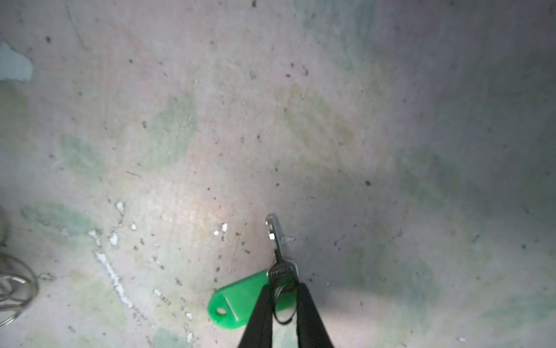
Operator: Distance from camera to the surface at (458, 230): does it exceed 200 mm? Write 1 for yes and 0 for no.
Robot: 0
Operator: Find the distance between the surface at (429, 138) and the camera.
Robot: 85 mm
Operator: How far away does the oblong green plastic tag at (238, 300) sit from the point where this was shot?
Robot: 99 mm
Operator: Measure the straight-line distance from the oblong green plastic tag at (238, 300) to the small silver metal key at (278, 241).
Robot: 36 mm
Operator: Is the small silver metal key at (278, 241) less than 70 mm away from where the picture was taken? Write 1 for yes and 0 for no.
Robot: 0
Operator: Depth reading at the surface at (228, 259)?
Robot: 96 mm
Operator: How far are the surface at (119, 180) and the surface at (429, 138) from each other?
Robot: 137 mm
